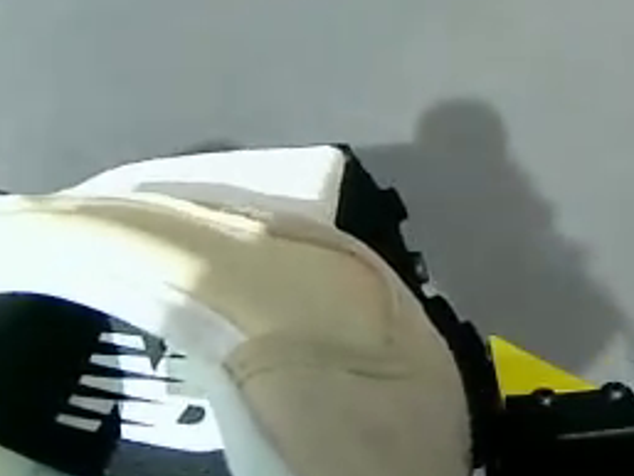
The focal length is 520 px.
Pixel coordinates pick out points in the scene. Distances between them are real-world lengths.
Please determine how far apart the spot at pixel <608, 334> and the spot at pixel <578, 314> are. Answer in a sentence.
Answer:
The spot at pixel <608, 334> and the spot at pixel <578, 314> are 3.5 centimeters apart.
distance from camera to the spot at pixel <605, 297>? Answer in a sentence.
Answer:
Relative to the camera, the spot at pixel <605, 297> sits at a depth of 38.6 centimeters.
Is the spot at pixel <519, 316> less than 20 centimeters away from where the picture was taken?
Answer:
No.
